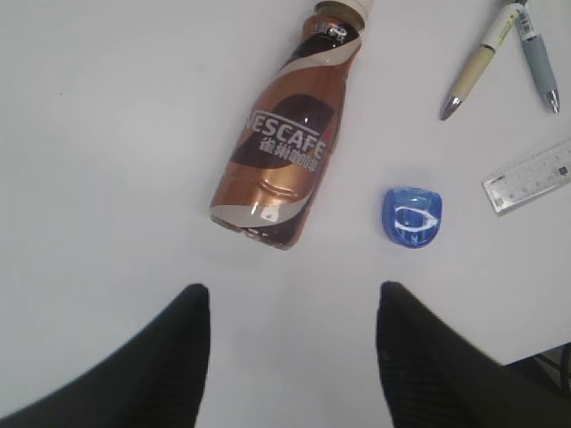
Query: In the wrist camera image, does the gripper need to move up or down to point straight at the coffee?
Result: up
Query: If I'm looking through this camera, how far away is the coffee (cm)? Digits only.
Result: 24.3
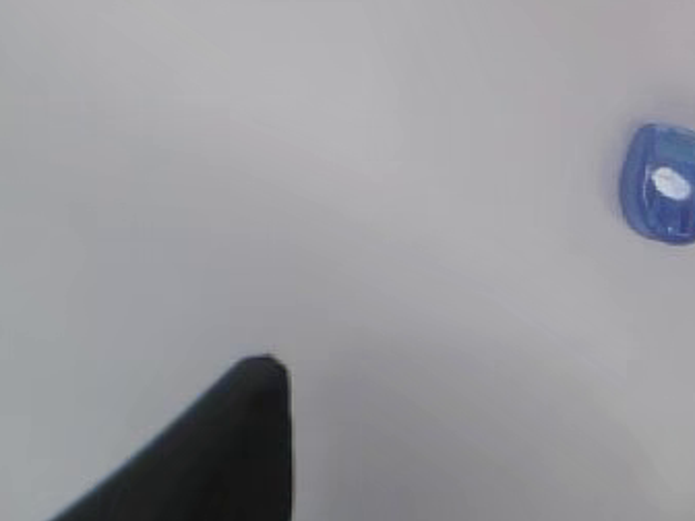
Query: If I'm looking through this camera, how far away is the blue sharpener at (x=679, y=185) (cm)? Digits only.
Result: 35.1
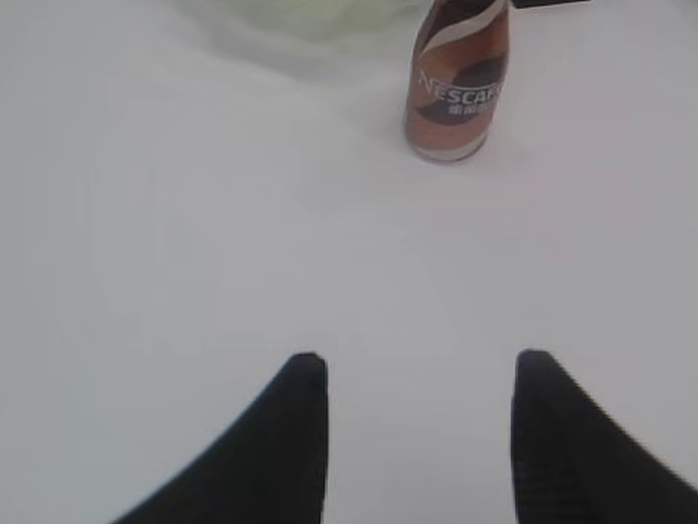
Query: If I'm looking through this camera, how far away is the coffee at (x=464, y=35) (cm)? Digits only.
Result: 40.4
